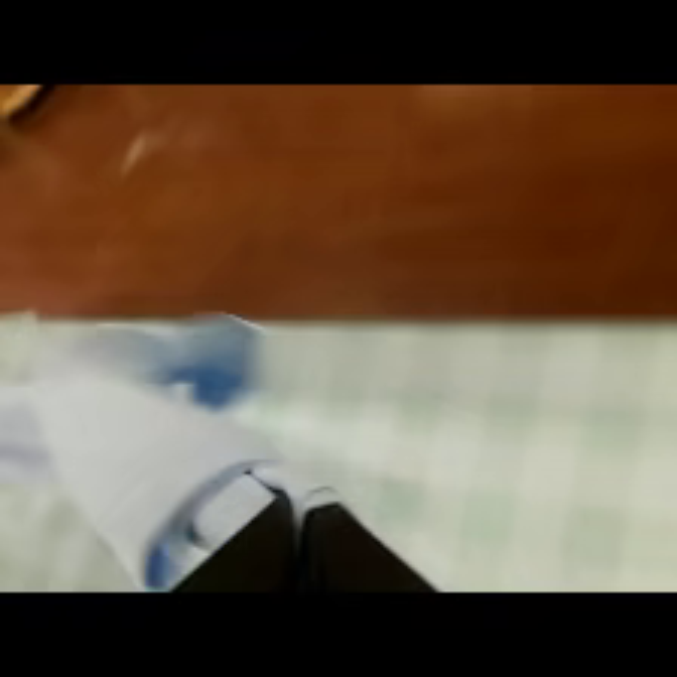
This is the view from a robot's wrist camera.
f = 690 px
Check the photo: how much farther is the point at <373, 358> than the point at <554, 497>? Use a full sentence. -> From the viewpoint, the point at <373, 358> is farther than the point at <554, 497> by approximately 11.6 centimeters.
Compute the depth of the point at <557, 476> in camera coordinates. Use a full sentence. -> The camera sees the point at <557, 476> at a depth of 52.5 centimeters.
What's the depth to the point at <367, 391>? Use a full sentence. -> The point at <367, 391> appears at a camera distance of 62.8 centimeters.
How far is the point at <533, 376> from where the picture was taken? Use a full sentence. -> From the lens, the point at <533, 376> is about 55.4 centimeters away.
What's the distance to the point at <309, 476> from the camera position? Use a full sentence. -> The point at <309, 476> has a depth from the camera of 62.8 centimeters.
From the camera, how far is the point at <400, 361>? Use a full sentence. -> From the lens, the point at <400, 361> is about 62.3 centimeters away.
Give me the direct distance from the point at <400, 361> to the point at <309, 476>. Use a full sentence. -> distance from the point at <400, 361> to the point at <309, 476> is roughly 13.2 centimeters
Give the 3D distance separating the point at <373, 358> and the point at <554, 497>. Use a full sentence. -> Going straight from the point at <373, 358> to the point at <554, 497> covers 20.1 centimeters.
